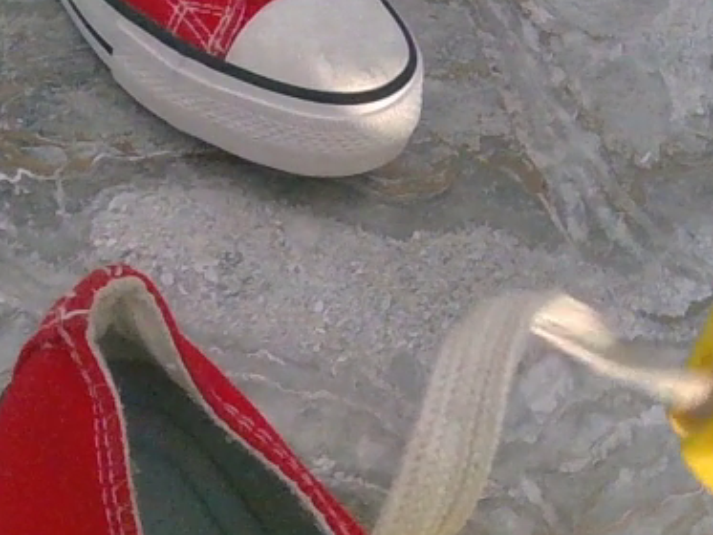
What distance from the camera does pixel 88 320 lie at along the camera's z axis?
0.412ft

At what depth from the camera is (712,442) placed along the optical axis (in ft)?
0.472

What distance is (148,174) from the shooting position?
229mm

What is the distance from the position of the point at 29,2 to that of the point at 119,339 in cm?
16.4

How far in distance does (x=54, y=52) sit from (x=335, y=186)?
0.099 metres

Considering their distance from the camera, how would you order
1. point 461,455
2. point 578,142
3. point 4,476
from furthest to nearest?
point 578,142, point 4,476, point 461,455

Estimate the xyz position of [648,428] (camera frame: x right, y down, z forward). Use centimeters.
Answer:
(9.7, 5.4, 25.0)

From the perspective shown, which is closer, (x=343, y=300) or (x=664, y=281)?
(x=343, y=300)

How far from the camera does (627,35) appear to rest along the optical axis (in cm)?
35.7

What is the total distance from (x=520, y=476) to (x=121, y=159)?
6.09 inches

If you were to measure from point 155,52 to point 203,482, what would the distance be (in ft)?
0.438

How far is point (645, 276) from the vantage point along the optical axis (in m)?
0.285

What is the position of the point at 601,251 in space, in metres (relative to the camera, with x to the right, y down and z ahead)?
(0.090, -0.006, 0.283)

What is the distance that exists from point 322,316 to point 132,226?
0.062 meters

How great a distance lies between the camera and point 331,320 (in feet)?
0.745

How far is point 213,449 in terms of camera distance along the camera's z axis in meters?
0.136

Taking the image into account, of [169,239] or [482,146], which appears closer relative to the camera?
[169,239]

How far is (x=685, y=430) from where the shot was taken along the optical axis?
0.514 feet

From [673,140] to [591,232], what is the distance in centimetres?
7.8

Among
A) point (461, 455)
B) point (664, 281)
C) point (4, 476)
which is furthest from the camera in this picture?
point (664, 281)

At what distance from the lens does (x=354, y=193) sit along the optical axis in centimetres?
25.4

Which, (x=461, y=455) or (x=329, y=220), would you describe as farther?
(x=329, y=220)

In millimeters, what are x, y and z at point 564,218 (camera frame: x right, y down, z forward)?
(77, -18, 284)
